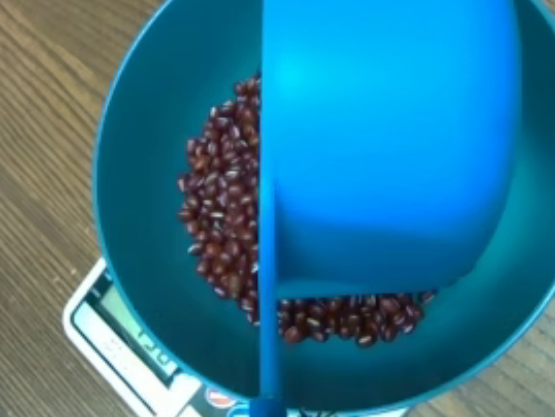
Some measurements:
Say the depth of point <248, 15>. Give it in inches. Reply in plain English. The camera is separated from point <248, 15> by 10.5 inches.
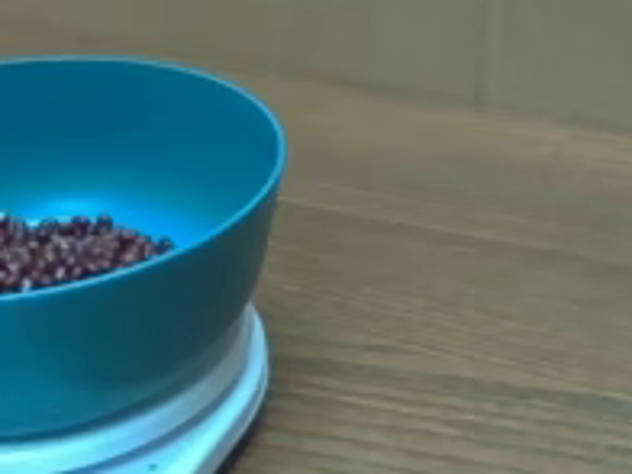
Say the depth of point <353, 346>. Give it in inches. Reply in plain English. The camera is separated from point <353, 346> by 17.1 inches.
